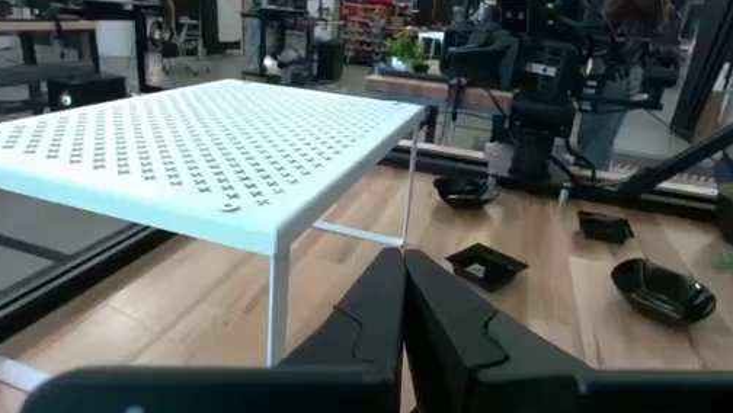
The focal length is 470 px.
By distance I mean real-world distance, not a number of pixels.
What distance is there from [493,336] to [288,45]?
4622 mm

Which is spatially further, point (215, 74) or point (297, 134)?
point (215, 74)

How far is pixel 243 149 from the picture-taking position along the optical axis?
0.953ft

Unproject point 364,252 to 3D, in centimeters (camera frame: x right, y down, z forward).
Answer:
(-0.3, 4.9, 50.5)

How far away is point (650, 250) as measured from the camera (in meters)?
0.564

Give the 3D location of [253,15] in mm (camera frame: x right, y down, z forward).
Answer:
(-1009, -1710, 4148)

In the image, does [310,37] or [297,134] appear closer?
[297,134]

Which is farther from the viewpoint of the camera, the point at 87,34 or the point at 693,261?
the point at 87,34

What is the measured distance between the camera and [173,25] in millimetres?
3736

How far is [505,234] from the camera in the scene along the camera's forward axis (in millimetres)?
573

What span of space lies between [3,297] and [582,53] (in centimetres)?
68.6

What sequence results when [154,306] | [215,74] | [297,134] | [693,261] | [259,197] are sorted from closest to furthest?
[259,197], [297,134], [154,306], [693,261], [215,74]

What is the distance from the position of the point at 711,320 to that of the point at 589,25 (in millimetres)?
393

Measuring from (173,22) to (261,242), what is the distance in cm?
412.6

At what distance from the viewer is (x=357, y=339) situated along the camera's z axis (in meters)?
0.064

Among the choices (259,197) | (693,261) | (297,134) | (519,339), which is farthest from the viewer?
(693,261)

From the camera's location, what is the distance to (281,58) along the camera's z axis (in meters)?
4.304

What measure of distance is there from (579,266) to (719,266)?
0.171m

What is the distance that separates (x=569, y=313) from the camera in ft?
1.404

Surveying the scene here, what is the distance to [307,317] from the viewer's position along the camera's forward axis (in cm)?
39.1

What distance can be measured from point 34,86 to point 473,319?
363.2 centimetres

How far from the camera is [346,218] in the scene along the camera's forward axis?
0.576m

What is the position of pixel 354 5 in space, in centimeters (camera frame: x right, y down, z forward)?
(-11.6, -185.5, 427.6)
